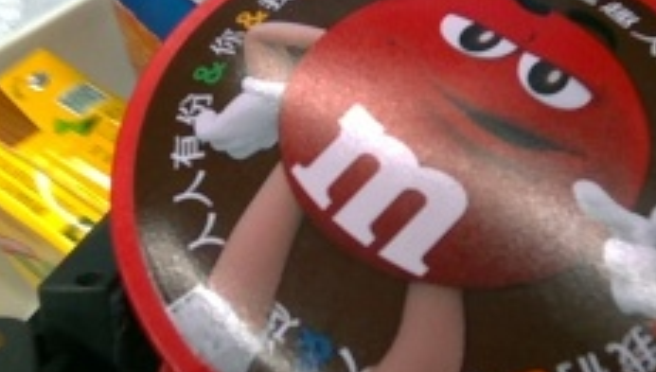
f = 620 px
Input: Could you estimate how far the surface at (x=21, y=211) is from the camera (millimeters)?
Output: Estimated at 141 millimeters.
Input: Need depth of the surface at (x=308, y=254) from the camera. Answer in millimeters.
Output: About 65 millimeters from the camera.
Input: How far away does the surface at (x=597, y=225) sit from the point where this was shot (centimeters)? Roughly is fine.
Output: Estimated at 7 centimeters.
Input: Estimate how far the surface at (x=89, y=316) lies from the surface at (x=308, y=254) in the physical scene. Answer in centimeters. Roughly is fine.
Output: Roughly 3 centimeters.
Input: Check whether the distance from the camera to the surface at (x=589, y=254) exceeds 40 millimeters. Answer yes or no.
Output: Yes
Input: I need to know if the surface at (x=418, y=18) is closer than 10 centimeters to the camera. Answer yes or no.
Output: Yes
